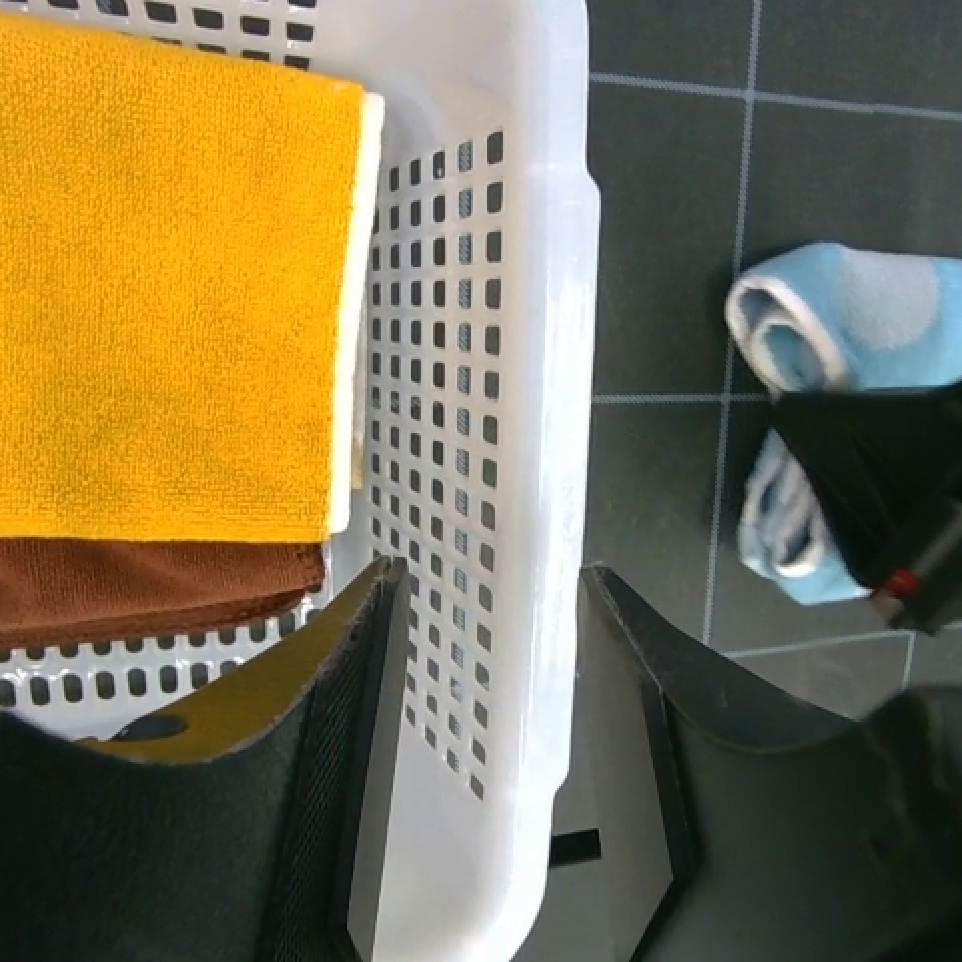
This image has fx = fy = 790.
Measured at the fingertips, my distance to the basket @ [482, 259] is 7.3 cm.
The gap between the jaw tips and the rust towel @ [7, 592] is about 14.9 cm.
